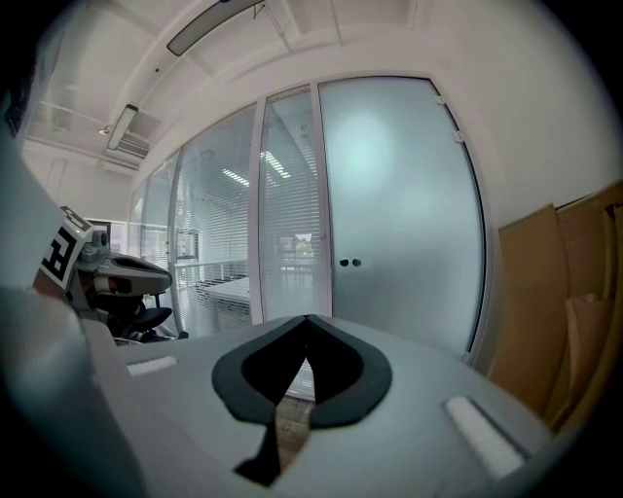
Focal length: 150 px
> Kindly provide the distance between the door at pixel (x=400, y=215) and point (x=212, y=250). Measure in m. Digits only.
1.169
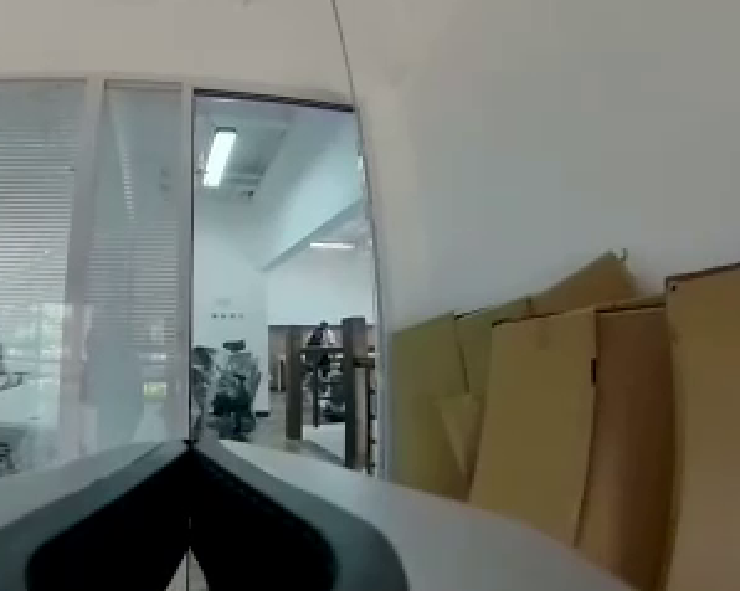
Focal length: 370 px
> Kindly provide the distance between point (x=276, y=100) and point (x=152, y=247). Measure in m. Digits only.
0.922
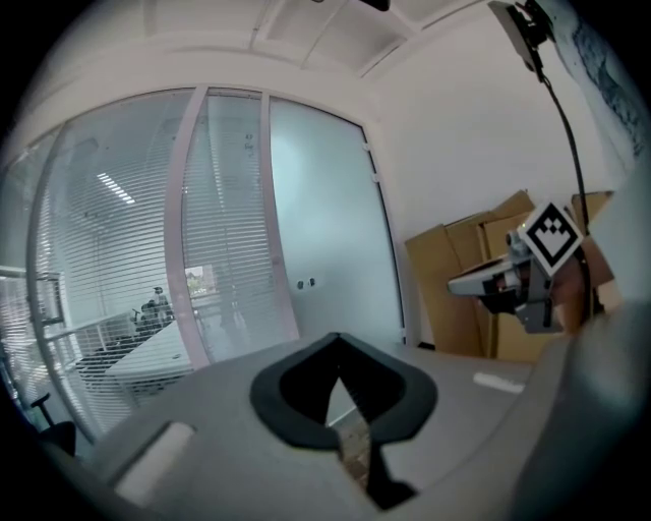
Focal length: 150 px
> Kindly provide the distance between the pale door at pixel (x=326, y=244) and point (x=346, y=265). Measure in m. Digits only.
0.175
